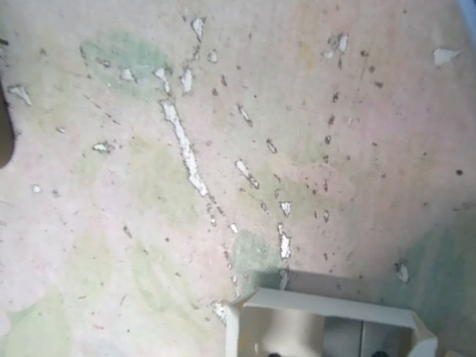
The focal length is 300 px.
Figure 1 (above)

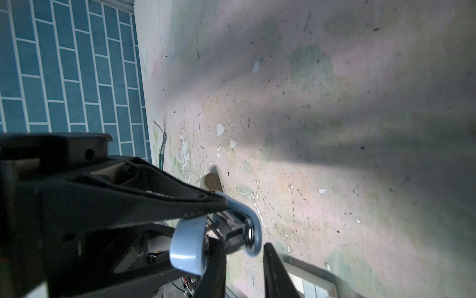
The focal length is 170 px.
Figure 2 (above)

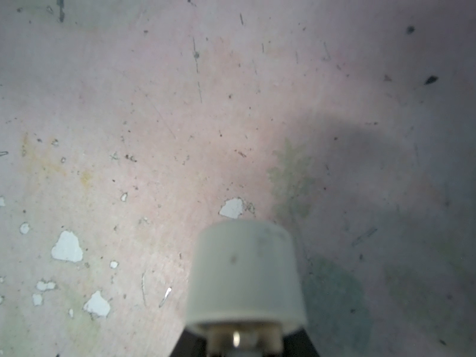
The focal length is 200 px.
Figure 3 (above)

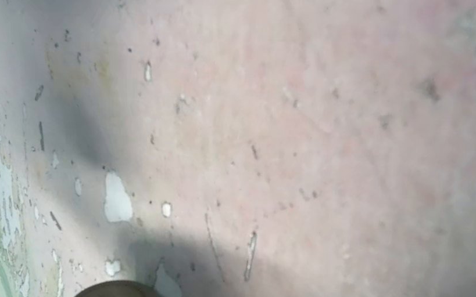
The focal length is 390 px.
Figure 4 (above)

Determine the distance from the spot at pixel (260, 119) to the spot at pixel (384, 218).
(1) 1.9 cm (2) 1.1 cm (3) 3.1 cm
(3) 3.1 cm
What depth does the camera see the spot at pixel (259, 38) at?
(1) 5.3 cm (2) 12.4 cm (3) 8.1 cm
(3) 8.1 cm
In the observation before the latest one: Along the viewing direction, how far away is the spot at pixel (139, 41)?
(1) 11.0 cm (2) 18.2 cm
(1) 11.0 cm
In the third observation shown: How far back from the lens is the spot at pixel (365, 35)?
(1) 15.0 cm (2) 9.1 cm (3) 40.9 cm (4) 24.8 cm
(2) 9.1 cm
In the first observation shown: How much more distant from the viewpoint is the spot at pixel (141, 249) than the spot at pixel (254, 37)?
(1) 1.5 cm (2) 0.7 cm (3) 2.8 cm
(3) 2.8 cm
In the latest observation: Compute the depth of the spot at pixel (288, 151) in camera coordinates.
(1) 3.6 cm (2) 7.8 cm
(2) 7.8 cm
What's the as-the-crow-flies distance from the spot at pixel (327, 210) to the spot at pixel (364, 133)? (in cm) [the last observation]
1.5 cm
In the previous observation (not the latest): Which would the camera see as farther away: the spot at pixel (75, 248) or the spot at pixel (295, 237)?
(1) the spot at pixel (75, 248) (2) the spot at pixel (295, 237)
(1) the spot at pixel (75, 248)
